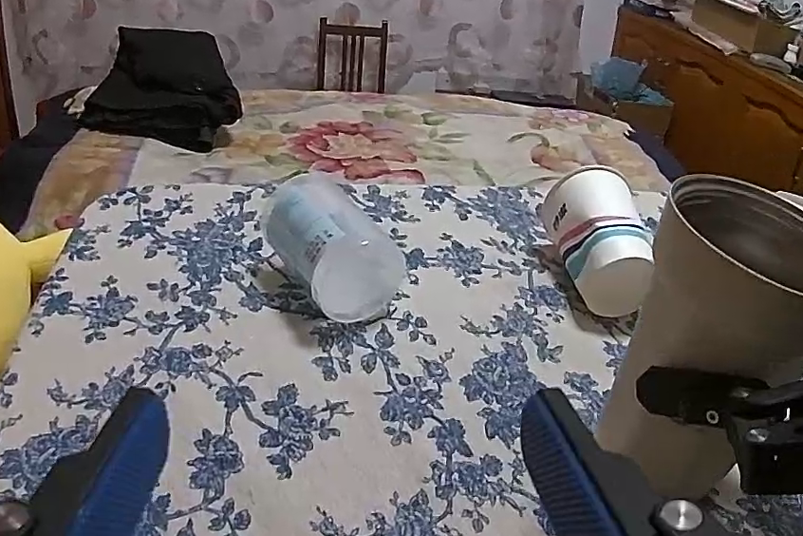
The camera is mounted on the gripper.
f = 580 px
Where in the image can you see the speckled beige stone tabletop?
I'd need a view that shows the speckled beige stone tabletop, and this one doesn't.
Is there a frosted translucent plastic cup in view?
yep
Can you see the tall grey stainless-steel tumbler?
yep
